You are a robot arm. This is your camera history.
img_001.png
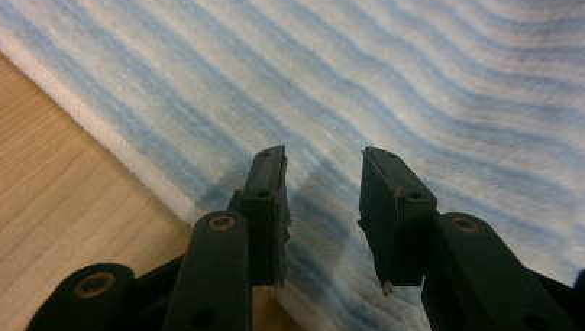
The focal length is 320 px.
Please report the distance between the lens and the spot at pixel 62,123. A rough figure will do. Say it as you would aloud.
twelve centimetres
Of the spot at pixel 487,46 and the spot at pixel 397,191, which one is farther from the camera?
the spot at pixel 487,46
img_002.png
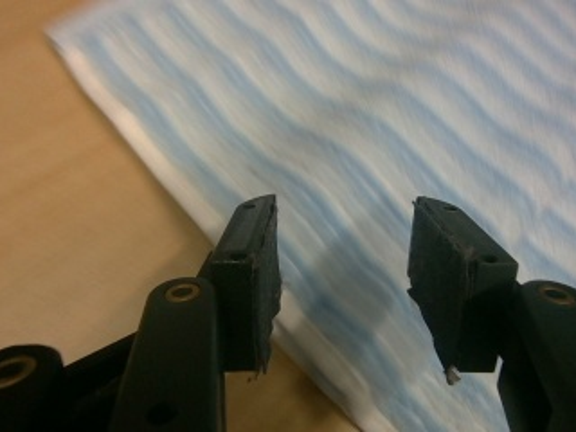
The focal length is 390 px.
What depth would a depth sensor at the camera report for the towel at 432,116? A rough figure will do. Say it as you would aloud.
sixteen centimetres
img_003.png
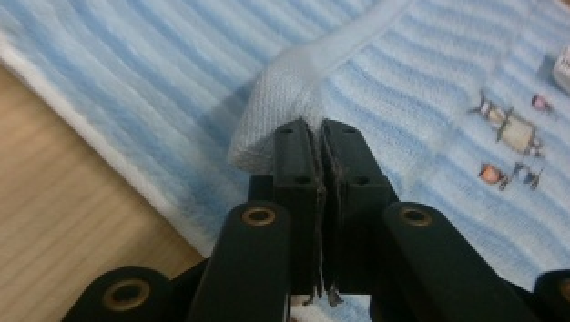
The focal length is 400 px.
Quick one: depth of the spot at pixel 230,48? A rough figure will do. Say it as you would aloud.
sixteen centimetres
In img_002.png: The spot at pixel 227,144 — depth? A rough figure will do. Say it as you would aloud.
fifteen centimetres
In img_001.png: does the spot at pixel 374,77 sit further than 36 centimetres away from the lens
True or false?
false
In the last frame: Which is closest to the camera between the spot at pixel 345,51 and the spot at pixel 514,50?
the spot at pixel 345,51
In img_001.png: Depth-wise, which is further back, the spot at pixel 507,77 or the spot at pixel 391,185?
the spot at pixel 507,77
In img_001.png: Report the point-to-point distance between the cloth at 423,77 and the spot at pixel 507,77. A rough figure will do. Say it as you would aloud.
five centimetres
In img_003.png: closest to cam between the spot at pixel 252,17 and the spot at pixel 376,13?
the spot at pixel 252,17
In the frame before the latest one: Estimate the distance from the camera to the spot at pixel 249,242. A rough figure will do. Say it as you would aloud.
eight centimetres
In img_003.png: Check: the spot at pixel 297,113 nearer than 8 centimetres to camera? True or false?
false
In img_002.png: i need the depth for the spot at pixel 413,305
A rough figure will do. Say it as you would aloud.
thirteen centimetres
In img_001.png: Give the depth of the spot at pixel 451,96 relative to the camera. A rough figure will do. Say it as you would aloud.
fifteen centimetres
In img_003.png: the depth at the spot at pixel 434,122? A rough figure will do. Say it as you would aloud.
eighteen centimetres
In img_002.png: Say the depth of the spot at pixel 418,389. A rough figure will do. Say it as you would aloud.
twelve centimetres
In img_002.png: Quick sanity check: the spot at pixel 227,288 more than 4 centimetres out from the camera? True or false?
true
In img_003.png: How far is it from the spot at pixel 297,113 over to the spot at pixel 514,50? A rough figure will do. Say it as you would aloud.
sixteen centimetres
